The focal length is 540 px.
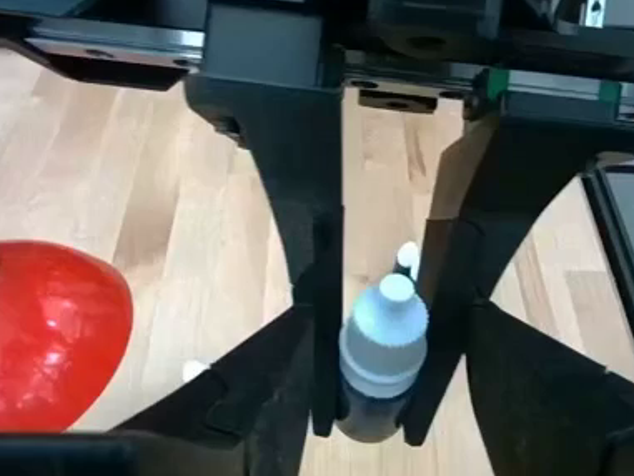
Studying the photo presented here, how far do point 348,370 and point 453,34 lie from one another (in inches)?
2.80

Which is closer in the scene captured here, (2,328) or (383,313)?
(383,313)

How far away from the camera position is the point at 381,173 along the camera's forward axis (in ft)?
1.857

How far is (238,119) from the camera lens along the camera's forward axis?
108 millimetres

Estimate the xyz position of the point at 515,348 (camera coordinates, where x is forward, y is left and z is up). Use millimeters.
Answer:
(81, -30, -17)

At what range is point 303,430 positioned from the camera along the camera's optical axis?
0.091 m

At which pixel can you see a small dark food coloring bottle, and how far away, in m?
[380,366], 0.109 m

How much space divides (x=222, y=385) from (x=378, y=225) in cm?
46.5

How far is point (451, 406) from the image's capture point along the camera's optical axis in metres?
0.430

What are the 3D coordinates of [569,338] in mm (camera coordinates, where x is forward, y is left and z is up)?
(464, -224, -89)

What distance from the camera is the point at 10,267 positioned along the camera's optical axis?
0.867 ft

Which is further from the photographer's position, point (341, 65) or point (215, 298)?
point (215, 298)

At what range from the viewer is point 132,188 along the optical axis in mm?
550

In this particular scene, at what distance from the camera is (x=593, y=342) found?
0.462m

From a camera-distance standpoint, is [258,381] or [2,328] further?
[2,328]

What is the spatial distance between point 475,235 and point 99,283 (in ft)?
0.769

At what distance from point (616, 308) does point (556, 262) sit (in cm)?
6.7

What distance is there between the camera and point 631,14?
7.117 feet
